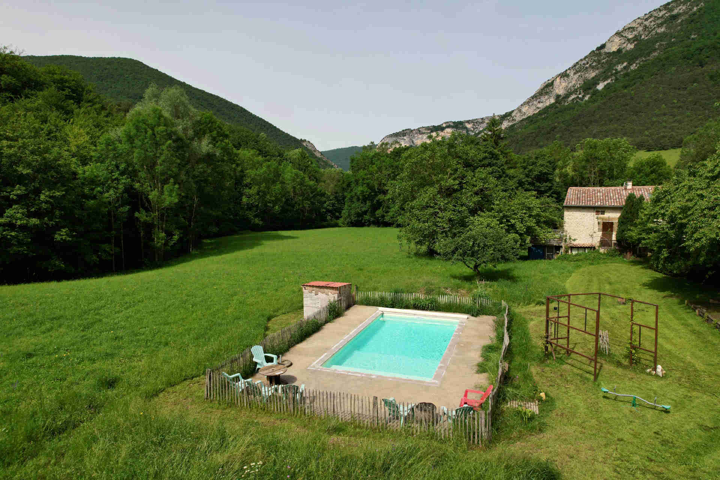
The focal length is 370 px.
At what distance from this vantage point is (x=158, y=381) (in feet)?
35.5

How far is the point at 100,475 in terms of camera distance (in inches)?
253

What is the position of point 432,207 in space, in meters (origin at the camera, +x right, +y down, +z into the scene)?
(6.16, -2.72, 31.62)

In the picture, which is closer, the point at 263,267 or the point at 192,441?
the point at 192,441

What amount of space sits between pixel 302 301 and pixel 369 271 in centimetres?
935

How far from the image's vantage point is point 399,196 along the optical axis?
41562 millimetres

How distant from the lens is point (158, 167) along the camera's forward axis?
107ft

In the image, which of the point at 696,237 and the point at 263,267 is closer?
the point at 696,237

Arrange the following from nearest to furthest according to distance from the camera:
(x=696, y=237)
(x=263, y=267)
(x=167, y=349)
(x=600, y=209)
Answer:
1. (x=167, y=349)
2. (x=696, y=237)
3. (x=263, y=267)
4. (x=600, y=209)

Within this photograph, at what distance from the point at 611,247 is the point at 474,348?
30576 millimetres

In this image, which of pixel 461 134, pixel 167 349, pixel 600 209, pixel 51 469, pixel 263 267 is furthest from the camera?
pixel 461 134

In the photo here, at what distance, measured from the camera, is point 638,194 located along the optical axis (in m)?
37.1

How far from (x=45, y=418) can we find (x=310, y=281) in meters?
17.4

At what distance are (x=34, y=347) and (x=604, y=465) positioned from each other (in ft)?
55.8

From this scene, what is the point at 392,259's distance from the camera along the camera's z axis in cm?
3484

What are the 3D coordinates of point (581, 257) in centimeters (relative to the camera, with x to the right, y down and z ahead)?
(2065, 166, 3478)

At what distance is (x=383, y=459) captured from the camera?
22.7 feet

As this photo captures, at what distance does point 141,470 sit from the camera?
258 inches

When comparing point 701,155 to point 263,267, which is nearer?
point 263,267

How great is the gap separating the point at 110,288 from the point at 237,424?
1753cm

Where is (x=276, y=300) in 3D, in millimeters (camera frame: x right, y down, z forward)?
(-4537, 3314, 20250)

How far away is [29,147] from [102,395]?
961 inches

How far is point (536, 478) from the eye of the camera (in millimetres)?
6770
